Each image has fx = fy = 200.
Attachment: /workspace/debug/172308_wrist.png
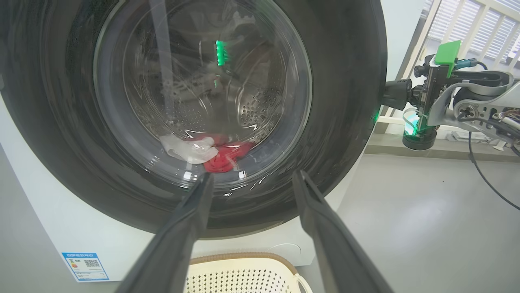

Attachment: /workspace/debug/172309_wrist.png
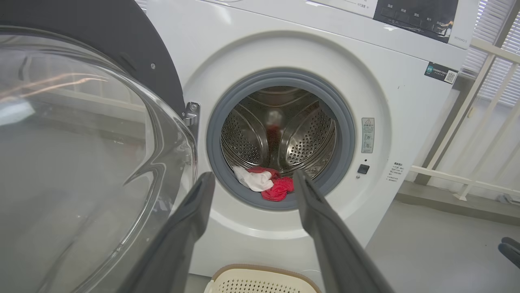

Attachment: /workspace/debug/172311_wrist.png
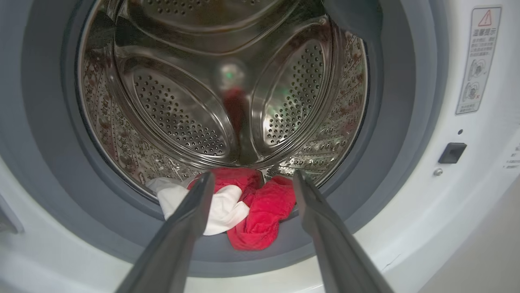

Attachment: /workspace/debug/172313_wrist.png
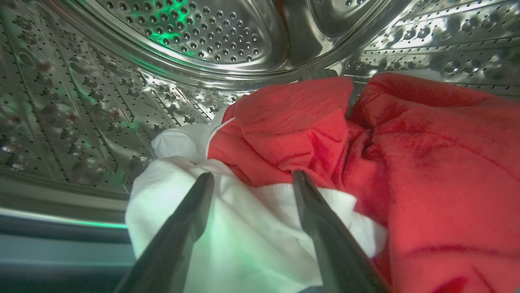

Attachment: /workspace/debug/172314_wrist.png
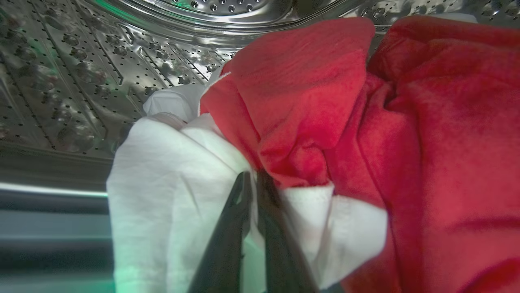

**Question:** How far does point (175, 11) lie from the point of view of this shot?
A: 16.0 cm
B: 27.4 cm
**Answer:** B

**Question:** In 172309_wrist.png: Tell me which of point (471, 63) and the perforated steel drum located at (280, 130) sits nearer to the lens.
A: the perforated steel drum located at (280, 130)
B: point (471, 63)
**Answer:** A

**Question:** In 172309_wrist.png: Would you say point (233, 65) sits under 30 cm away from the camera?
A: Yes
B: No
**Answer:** B

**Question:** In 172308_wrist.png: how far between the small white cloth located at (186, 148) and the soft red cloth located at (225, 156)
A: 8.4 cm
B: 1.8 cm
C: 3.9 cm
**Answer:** A

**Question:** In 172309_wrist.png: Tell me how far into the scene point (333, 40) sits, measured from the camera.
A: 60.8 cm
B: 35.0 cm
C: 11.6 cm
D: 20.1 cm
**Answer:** B

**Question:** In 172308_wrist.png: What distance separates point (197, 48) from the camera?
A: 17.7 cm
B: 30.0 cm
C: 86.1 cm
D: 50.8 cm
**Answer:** B

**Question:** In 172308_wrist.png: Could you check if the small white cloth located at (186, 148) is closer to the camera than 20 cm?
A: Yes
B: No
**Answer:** B

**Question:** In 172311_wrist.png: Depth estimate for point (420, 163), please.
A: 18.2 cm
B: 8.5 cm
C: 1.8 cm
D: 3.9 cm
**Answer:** A

